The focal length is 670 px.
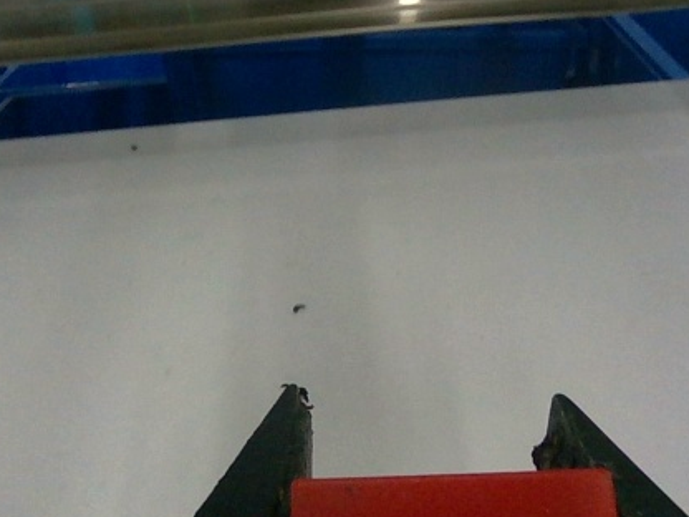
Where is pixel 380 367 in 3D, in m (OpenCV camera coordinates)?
(0.018, 0.054, 0.328)

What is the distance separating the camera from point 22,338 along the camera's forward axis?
1.199ft

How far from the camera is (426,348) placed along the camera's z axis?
332 mm

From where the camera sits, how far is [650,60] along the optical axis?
0.652 m

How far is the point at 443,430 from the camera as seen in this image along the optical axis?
0.984 ft

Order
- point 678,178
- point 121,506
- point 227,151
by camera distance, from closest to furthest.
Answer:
point 121,506 < point 678,178 < point 227,151

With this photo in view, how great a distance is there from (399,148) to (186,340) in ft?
0.639

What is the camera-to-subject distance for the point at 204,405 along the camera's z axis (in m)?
0.323

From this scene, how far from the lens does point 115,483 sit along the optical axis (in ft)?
0.986

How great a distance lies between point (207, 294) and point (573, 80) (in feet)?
1.734

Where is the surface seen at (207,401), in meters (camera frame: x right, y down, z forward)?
(-0.066, 0.070, 0.325)

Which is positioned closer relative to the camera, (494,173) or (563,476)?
(563,476)

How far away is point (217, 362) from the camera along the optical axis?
340 millimetres

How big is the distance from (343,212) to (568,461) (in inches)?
12.98

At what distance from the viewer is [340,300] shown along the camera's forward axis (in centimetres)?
36.0

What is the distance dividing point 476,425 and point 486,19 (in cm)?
23.7

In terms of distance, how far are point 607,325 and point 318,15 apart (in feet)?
0.790

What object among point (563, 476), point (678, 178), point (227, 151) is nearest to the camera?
point (563, 476)

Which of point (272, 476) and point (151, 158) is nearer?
point (272, 476)

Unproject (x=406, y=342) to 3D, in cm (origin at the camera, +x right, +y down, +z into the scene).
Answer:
(3.2, 4.3, 33.7)

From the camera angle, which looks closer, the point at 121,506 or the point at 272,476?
the point at 272,476

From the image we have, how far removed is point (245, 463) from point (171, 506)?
237 millimetres

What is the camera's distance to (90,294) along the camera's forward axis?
383mm
